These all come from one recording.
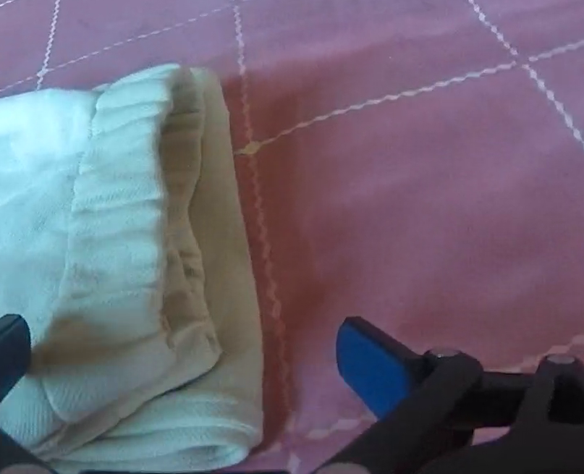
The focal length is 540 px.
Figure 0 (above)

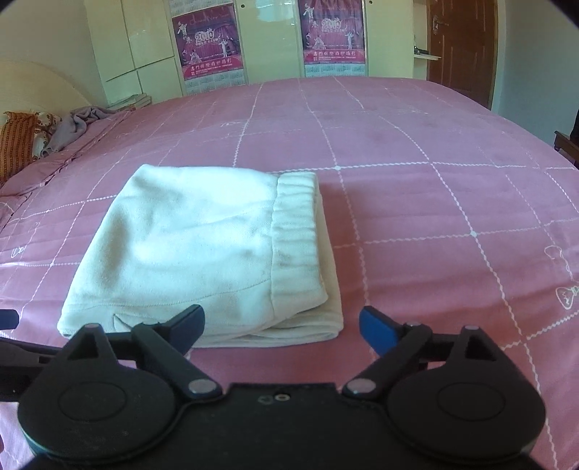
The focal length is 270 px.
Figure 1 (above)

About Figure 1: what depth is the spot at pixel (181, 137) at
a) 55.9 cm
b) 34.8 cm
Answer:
a)
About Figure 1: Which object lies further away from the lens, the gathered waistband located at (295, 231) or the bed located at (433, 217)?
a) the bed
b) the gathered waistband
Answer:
a)
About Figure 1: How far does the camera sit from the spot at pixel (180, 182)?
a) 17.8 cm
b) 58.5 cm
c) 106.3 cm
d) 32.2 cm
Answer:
d)
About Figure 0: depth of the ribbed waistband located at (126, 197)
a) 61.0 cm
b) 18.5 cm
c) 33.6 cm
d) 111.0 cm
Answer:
b)
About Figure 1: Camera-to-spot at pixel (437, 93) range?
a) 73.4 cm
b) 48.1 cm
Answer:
a)
